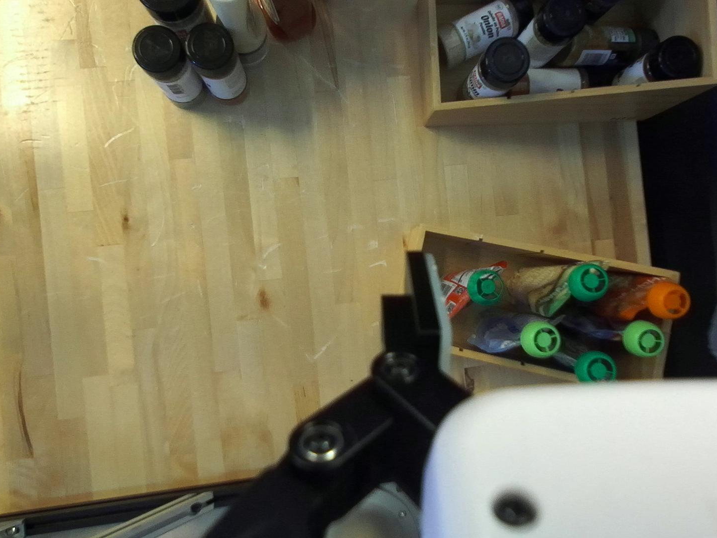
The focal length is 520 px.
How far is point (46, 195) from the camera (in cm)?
57.2
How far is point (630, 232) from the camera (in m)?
0.627
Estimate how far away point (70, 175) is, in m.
0.574
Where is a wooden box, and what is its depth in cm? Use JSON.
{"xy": [645, 96], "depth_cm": 53.0}
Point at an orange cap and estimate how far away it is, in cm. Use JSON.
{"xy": [668, 298], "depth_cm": 45.0}
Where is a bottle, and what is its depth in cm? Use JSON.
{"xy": [157, 51], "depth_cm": 47.8}
